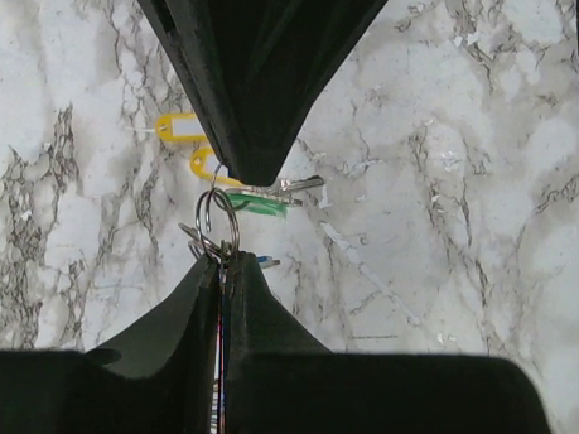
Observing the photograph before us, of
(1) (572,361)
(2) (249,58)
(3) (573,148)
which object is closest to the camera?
(2) (249,58)

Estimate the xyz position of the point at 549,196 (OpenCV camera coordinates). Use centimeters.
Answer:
(17.6, -1.4, 34.9)

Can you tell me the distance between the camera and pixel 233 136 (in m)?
0.128

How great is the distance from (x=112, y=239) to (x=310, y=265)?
14.5 cm

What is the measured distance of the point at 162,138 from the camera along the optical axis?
35.1cm

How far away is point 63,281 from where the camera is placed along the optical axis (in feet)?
1.145

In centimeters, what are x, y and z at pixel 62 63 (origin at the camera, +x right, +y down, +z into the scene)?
(-18.1, -12.2, 37.6)

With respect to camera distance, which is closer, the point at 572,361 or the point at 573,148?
the point at 572,361

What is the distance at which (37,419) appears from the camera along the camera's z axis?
0.030 metres

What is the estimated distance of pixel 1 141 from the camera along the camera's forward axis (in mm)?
367

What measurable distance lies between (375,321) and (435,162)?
0.119m

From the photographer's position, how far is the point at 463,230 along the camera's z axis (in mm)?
347

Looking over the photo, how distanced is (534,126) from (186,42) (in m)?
0.317

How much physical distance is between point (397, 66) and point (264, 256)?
17.0cm

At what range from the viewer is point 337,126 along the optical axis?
1.185 ft

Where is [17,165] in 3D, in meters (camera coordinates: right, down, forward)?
(-0.210, -0.039, 0.364)

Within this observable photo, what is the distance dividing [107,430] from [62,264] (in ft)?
1.143

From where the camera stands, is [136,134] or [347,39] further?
[136,134]

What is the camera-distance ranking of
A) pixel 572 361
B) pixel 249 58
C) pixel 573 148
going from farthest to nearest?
pixel 573 148 → pixel 572 361 → pixel 249 58

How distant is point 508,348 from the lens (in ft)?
1.098

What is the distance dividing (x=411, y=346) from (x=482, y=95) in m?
0.184

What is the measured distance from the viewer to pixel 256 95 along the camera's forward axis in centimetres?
12.4

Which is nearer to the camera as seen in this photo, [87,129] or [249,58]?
[249,58]
